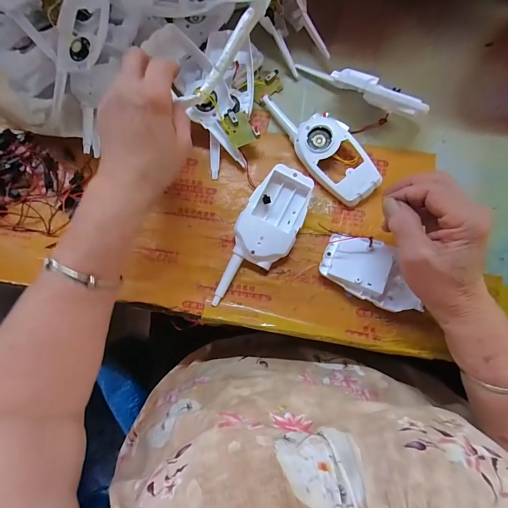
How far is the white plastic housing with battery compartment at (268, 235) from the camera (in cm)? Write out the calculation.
Opposite edges: (285, 164), (214, 306)
Physical size ≈ 17.2 cm
Apparent size = √((285 − 214)² + (306 − 164)²) = 159 px
Focal length ≈ 320 px
Distance = focal length × physical size ÷ apparent size = 320 × 17.2 ÷ 159 = 34.6 cm
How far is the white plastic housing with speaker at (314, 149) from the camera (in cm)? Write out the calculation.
Opposite edges: (267, 96), (342, 202)
Physical size ≈ 14.9 cm
Apparent size = √((342 − 267)² + (202 − 96)²) = 130 px
Distance = focal length × physical size ÷ apparent size = 320 × 14.9 ÷ 130 = 36.7 cm
